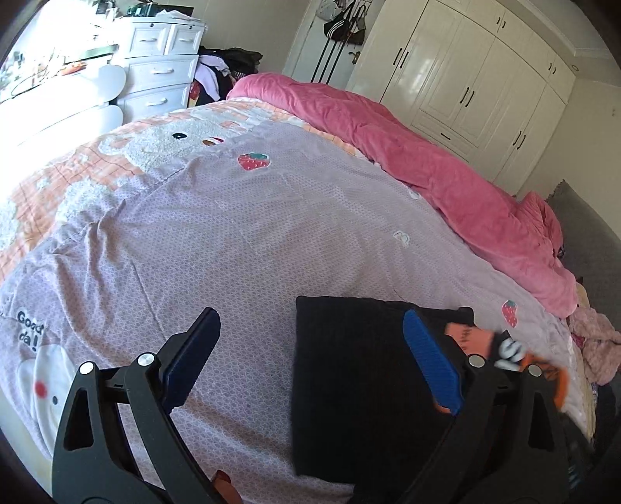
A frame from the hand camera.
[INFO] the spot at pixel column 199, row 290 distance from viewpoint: 7.7 inches
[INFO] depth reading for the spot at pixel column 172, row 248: 8.4 inches
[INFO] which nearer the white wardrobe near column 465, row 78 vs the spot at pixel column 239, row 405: the spot at pixel column 239, row 405
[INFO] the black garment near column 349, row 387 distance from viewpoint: 6.6 inches
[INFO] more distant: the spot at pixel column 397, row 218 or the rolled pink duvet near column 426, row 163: the rolled pink duvet near column 426, row 163
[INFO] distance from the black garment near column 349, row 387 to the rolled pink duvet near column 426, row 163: 23.0 inches
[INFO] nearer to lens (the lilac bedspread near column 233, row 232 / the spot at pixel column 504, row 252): the lilac bedspread near column 233, row 232
